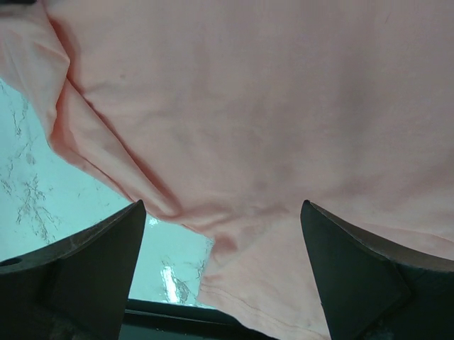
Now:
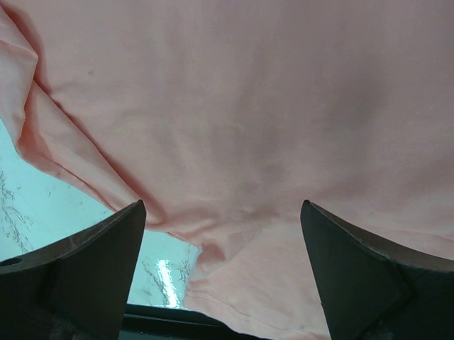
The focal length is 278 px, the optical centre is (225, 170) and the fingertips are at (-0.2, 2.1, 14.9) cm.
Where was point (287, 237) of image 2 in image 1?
[295, 232]
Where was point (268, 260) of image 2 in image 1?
[278, 254]
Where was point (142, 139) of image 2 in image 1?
[164, 137]
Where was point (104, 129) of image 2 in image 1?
[130, 128]
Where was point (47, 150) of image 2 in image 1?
[75, 144]
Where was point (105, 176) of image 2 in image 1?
[128, 170]
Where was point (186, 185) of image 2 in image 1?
[202, 182]
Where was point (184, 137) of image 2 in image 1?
[202, 137]
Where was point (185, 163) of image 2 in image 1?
[202, 161]
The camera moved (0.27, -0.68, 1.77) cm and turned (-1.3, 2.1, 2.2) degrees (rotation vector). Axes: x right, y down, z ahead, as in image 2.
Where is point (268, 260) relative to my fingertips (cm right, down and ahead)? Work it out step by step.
Same point in image 1: (278, 254)
Lens distortion: small
Corrected for the turn = (278, 254) rotated by (1.3, -2.1, -2.2) degrees = (270, 245)
Shift in y = 245 - 260 = -15 px
Pixels from centre = 245 - 170 = 75 px
Depth = (focal length · move down - pixels from centre · move ahead) / shift = (278 · (-0.68) - 75 · 1.77) / (-15) = (-189.04 - 132.75) / (-15) = -321.79 / (-15) = 21.5 cm
Right of the camera = (x - centre x) · depth / focal length = (268 - 225) · 21.5 / 278 = 3.3 cm
Down from the camera = (y - centre y) · depth / focal length = (260 - 170) · 21.5 / 278 = 7.0 cm
From the fingertips = (right, down, depth) - fingertips = (3.3, 7.0, 21.5) - (-0.2, 2.1, 14.9) = (3.5, 4.9, 6.6) cm
Between the fingers? no
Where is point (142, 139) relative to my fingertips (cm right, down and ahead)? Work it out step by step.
Same point in image 1: (164, 137)
Lens distortion: small
Corrected for the turn = (164, 137) rotated by (1.3, -2.1, -2.2) degrees = (152, 133)
Shift in x = 152 - 142 = 10 px
Pixels from centre = 152 - 225 = -73 px
Depth = (focal length · move right - pixels from centre · move ahead) / shift = (278 · 0.27 - (-73) · 1.77) / 10 = (75.06 - (-129.21)) / 10 = 204.27 / 10 = 20.4 cm
Right of the camera = (x - centre x) · depth / focal length = (142 - 225) · 20.4 / 278 = -6.1 cm
Down from the camera = (y - centre y) · depth / focal length = (139 - 170) · 20.4 / 278 = -2.3 cm
From the fingertips = (right, down, depth) - fingertips = (-6.1, -2.3, 20.4) - (-0.2, 2.1, 14.9) = (-5.9, -4.4, 5.5) cm
Between the fingers? no
